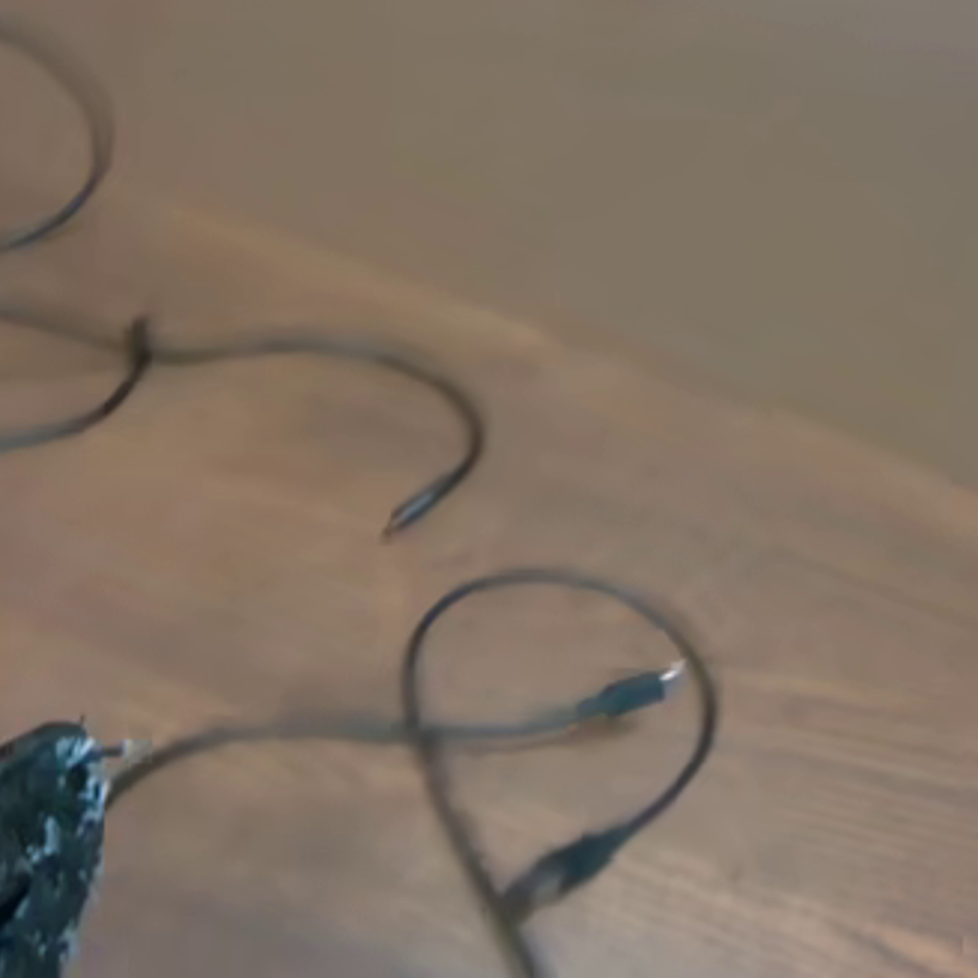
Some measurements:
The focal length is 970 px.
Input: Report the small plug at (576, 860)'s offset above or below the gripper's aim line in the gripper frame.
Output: down 21 centimetres
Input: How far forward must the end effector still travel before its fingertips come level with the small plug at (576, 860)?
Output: 17 centimetres
